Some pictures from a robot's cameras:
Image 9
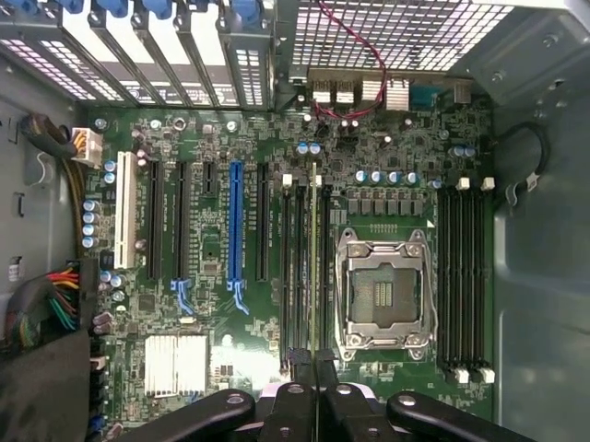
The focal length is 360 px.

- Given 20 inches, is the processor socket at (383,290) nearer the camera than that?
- yep
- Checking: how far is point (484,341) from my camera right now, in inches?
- 11.4 inches
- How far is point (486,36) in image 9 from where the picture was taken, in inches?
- 8.3 inches
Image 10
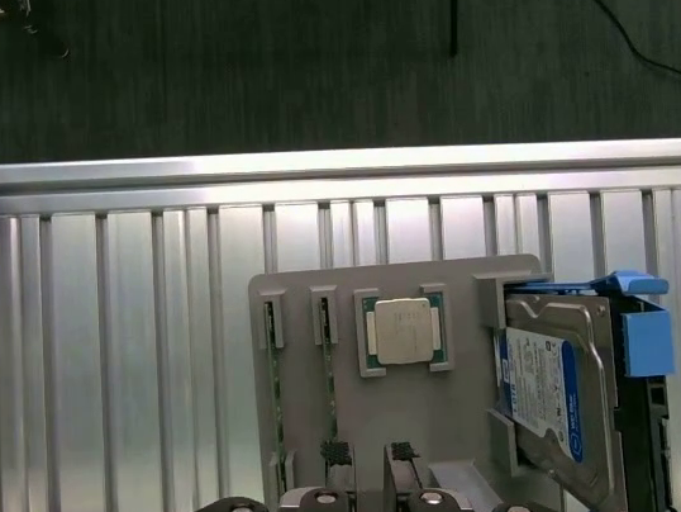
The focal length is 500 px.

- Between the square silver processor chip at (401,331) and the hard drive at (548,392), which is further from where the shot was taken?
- the square silver processor chip
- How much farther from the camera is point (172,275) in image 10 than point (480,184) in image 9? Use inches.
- 3.0 inches
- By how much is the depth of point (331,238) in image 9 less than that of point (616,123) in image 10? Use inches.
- 38.3 inches
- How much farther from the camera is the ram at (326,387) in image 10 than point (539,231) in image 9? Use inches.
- 3.7 inches
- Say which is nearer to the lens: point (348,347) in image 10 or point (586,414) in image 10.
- point (586,414) in image 10
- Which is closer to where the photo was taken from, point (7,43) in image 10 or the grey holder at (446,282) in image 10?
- the grey holder at (446,282) in image 10
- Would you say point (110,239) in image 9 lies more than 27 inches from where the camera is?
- nope
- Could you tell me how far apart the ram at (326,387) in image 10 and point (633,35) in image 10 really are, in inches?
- 54.4 inches
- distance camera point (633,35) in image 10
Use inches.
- 50.6 inches
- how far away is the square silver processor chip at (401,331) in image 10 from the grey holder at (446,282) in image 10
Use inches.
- 2.0 inches
